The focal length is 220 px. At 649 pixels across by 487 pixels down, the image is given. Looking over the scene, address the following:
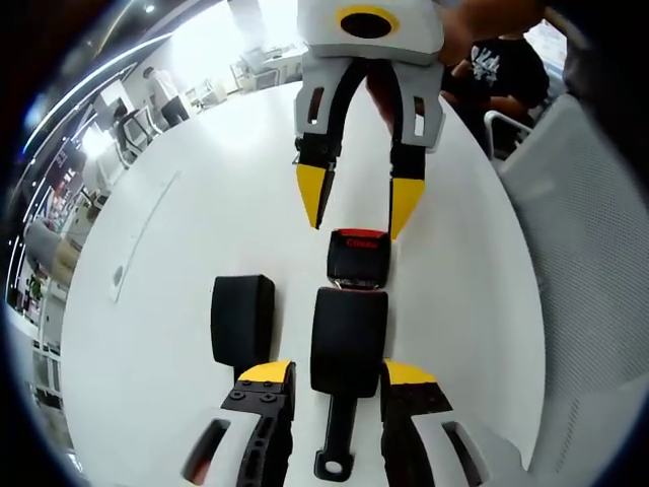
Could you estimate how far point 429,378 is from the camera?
7.8 cm

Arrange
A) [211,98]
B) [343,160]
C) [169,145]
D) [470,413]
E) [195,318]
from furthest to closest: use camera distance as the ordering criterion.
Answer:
1. [211,98]
2. [169,145]
3. [343,160]
4. [195,318]
5. [470,413]

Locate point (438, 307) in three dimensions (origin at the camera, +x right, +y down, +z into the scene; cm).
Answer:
(8.5, 4.0, 15.8)

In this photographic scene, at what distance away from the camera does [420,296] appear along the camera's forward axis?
164 millimetres

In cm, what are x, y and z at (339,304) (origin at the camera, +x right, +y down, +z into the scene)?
(0.3, 3.0, 13.8)

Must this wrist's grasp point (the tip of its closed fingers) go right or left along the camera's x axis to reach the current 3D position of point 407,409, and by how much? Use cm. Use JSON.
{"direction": "right", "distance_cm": 2.1}

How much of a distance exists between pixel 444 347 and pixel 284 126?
392 millimetres

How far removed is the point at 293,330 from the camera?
0.535ft

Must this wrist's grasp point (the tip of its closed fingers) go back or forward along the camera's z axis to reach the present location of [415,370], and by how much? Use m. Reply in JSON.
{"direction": "back", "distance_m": 0.028}

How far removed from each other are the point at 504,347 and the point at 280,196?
27.5 cm

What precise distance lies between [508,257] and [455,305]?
0.290 ft

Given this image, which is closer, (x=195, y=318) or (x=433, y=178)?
(x=195, y=318)

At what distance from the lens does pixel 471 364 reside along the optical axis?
131mm

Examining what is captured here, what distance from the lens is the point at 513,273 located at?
0.522ft

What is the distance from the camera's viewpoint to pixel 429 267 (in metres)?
0.174

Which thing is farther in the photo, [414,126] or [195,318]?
[195,318]

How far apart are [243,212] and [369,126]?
23.0 cm

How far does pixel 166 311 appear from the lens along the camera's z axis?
18.1cm

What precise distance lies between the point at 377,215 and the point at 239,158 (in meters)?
0.237

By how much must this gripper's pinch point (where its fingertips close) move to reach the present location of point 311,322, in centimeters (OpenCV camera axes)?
(-2.1, -0.8, 4.9)

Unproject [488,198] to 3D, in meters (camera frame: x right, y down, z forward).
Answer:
(0.185, -0.072, 0.203)

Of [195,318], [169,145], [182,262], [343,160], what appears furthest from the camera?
[169,145]

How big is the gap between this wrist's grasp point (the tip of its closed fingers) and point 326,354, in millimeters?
15

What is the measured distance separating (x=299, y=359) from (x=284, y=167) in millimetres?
226

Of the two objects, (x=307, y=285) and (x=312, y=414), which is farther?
(x=307, y=285)

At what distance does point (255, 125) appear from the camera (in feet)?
1.130

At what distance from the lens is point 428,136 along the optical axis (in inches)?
4.48
